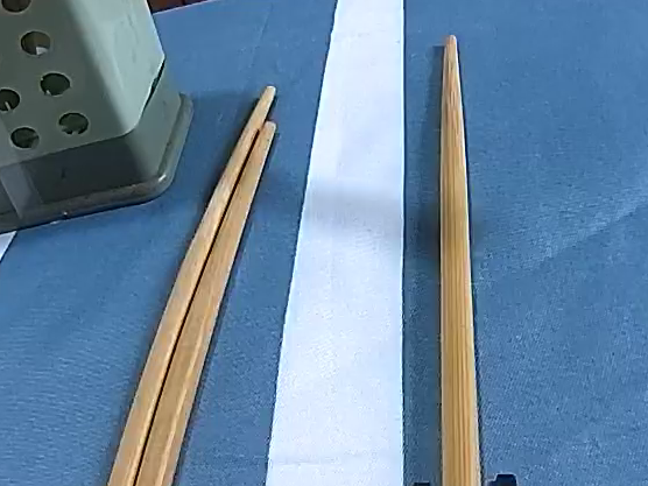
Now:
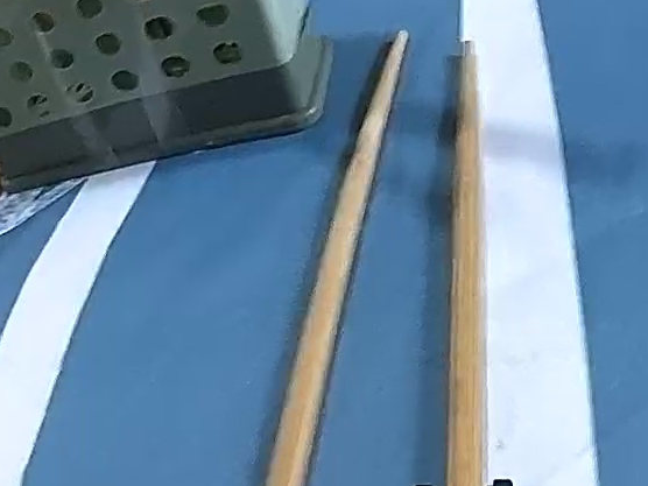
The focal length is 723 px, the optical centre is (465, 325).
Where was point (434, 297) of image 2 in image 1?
[255, 388]
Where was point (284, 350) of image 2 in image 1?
[110, 443]
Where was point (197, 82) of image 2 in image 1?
[47, 152]
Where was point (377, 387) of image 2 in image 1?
out of view
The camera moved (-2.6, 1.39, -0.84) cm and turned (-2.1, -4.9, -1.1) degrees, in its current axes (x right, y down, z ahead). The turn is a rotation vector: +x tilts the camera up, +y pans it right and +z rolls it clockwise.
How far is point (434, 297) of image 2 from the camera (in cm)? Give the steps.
In image 1: (255, 388)
Lens distortion: too large to triangulate
Depth ~ 16.6 cm
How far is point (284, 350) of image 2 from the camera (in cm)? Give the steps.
In image 1: (110, 443)
Lens distortion: too large to triangulate
Depth ~ 16.1 cm
